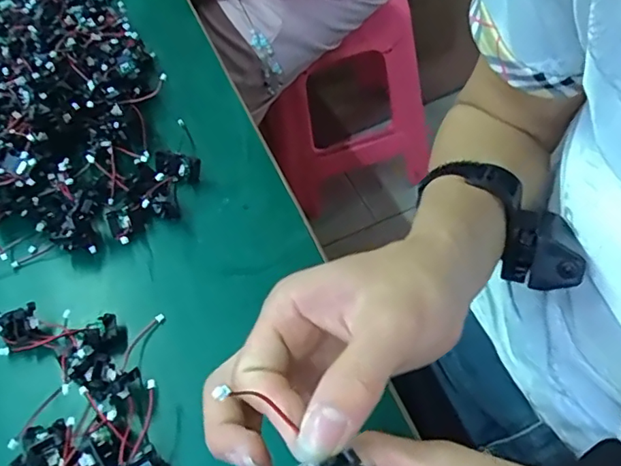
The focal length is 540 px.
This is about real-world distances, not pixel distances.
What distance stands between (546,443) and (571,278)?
0.409 feet

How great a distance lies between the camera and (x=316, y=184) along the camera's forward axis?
123.5 centimetres

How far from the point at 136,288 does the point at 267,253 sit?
96 millimetres

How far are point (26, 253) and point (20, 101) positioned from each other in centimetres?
12.8

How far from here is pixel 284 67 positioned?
883mm

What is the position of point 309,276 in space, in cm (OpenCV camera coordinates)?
(-0.1, 2.0, 24.0)

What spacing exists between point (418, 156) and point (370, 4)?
40.6cm

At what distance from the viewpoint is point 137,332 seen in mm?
351

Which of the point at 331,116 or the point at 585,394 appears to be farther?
the point at 331,116

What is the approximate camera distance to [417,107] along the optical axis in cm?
118.5

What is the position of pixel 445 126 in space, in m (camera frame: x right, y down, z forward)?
(0.103, -0.081, 0.413)

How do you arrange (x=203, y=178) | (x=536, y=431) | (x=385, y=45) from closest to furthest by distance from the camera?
(x=536, y=431), (x=203, y=178), (x=385, y=45)

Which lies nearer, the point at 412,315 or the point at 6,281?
the point at 412,315

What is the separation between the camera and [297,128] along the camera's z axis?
115.7 centimetres

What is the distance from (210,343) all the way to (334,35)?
0.718 m

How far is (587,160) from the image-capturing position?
0.348 meters

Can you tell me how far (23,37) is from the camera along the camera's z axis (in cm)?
47.0

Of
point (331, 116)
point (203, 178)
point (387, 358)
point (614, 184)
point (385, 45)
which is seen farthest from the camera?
point (331, 116)

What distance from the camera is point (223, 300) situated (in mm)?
365

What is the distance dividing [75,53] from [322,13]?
1.698ft

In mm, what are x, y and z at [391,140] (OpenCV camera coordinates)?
(179, -206, 1196)

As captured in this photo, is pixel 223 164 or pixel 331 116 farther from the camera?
pixel 331 116

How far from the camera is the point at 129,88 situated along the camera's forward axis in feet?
1.571
